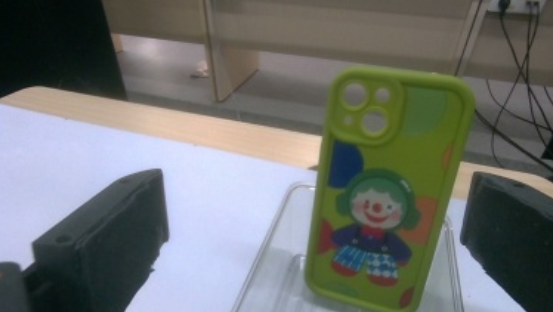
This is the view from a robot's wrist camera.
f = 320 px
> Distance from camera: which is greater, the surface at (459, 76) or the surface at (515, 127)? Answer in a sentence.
The surface at (515, 127) is deeper.
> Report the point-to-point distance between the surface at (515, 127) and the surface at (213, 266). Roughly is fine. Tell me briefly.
Approximately 191 centimeters.
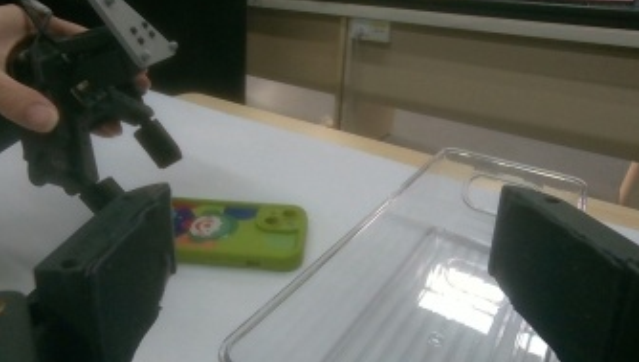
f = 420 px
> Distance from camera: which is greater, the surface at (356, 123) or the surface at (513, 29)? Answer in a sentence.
The surface at (356, 123) is deeper.
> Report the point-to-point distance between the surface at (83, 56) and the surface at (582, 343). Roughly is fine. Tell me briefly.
Approximately 28 centimeters.
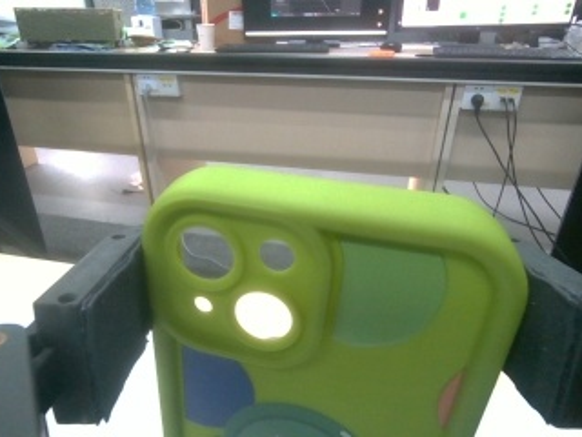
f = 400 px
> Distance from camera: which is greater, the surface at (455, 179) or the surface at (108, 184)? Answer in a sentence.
The surface at (108, 184) is deeper.
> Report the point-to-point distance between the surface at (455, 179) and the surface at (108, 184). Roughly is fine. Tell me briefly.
Approximately 180 centimeters.
